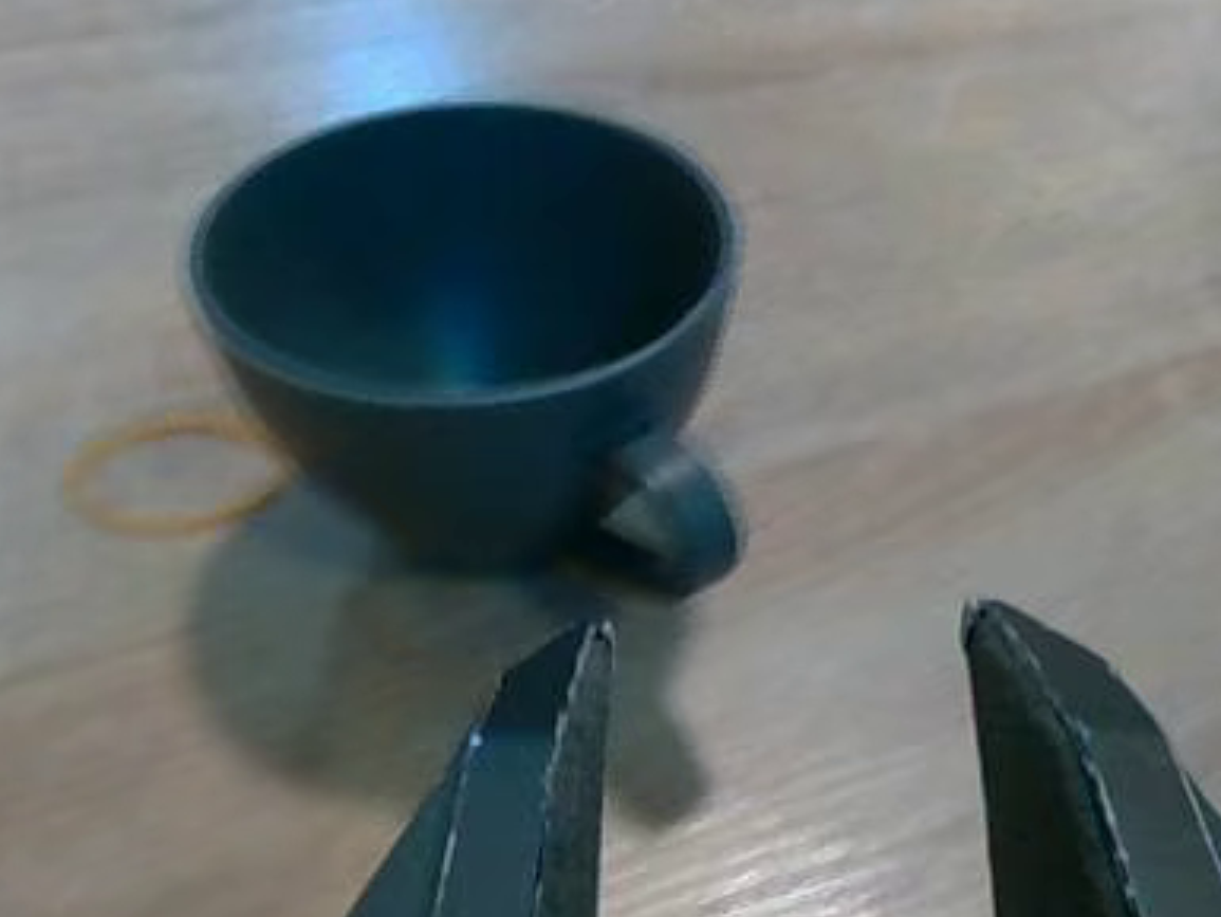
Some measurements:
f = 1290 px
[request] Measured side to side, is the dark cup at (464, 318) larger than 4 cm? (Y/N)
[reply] Y
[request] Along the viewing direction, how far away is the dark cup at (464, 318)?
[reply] About 27.0 cm from the camera.
